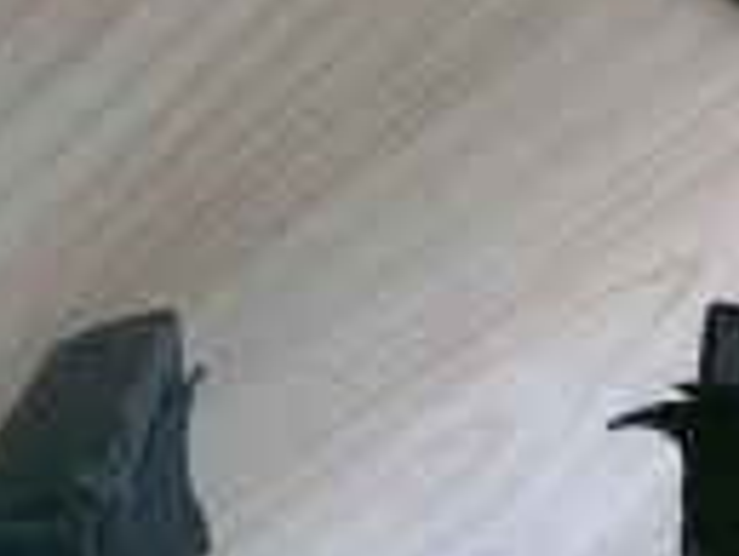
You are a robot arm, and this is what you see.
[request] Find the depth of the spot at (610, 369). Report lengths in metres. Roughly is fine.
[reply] 0.22
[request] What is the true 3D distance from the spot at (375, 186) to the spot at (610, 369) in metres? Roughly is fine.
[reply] 0.05
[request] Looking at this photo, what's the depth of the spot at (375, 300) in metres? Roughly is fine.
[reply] 0.21
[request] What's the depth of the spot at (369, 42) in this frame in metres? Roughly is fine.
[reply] 0.22
